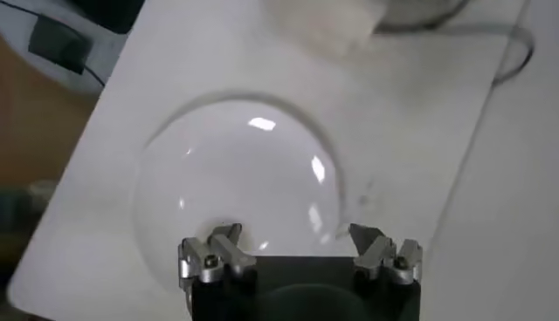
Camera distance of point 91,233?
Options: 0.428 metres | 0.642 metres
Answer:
0.428 metres
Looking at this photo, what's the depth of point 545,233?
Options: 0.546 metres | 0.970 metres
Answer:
0.546 metres
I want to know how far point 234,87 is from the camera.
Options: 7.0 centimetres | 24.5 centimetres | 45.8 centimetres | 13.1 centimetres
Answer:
45.8 centimetres
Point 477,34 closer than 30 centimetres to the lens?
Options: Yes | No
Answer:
No
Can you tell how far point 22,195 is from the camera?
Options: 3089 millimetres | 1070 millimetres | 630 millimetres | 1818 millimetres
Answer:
1070 millimetres
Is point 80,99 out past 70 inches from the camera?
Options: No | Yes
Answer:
No
